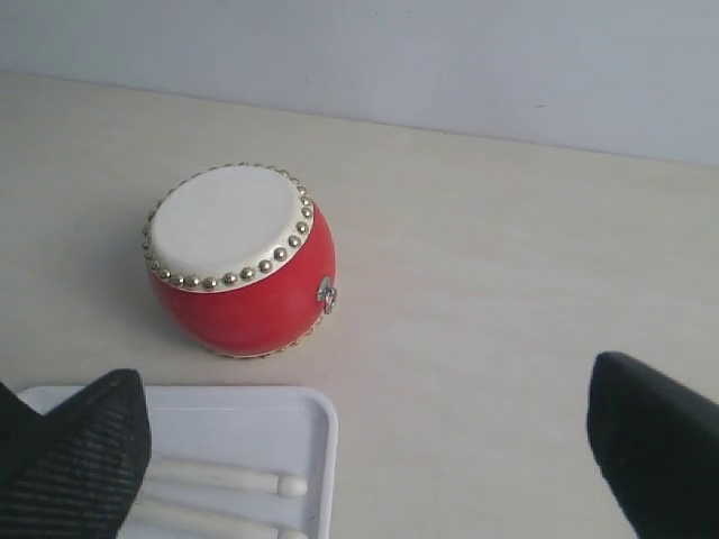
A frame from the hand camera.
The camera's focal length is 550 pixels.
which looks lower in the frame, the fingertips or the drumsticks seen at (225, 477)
the drumsticks seen at (225, 477)
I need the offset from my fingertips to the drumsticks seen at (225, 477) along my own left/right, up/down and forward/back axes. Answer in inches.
3.5 inches left, 8.0 inches down, 7.8 inches forward
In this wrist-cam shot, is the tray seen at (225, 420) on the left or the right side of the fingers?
left
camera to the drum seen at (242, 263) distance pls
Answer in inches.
14.3 inches
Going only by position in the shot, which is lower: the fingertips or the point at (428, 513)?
the point at (428, 513)
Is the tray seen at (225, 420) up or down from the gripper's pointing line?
down
